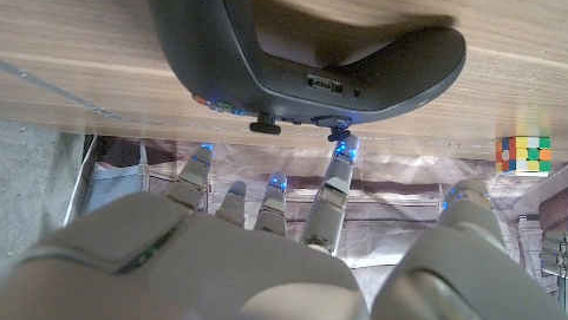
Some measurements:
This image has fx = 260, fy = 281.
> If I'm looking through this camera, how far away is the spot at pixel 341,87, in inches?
approximately 5 inches
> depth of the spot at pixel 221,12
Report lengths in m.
approximately 0.09 meters
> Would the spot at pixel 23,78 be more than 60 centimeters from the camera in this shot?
no
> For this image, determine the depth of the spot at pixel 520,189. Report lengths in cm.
approximately 91 centimeters
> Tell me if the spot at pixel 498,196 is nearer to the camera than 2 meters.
yes
